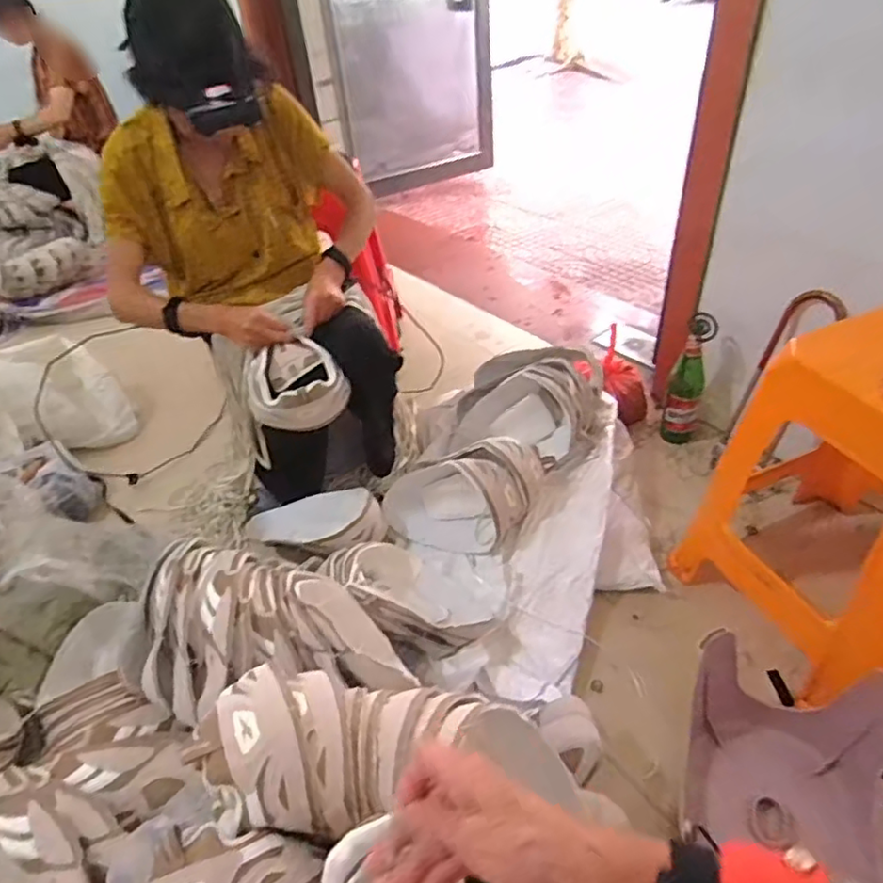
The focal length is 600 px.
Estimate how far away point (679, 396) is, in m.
1.260
